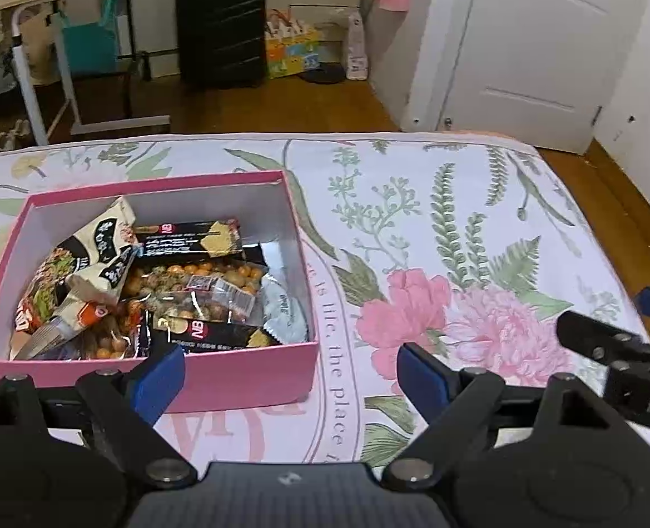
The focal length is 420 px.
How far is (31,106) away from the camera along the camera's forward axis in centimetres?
84.7

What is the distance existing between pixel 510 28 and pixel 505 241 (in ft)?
3.73

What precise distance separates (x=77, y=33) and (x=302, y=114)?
932mm

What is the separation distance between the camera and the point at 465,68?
1.33 m

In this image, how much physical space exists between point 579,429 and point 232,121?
154.3cm

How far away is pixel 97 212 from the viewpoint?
39.6 centimetres

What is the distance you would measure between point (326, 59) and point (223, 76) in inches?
20.94

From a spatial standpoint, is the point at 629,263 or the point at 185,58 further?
the point at 185,58

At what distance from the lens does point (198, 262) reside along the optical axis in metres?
0.41

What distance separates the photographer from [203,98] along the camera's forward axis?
155.2 cm

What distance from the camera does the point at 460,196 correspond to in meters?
0.59

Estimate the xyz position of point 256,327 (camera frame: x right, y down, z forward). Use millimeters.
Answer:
(-60, 56, 358)

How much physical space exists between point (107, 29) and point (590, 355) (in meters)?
1.70

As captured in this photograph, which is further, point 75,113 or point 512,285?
point 75,113

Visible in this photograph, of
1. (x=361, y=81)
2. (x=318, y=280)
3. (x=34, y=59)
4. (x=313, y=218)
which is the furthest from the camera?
(x=361, y=81)

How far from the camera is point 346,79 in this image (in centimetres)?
179.0

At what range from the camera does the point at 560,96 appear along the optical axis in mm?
1448

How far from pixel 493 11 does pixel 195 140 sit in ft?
3.87

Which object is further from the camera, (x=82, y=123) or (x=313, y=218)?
(x=82, y=123)

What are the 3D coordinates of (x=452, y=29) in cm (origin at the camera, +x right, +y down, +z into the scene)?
(45.4, -79.4, 121.4)

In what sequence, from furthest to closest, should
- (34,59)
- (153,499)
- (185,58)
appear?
(185,58) → (34,59) → (153,499)

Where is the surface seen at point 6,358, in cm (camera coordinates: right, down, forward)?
(-28.4, 8.9, 28.8)

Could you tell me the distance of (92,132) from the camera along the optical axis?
1.25 meters
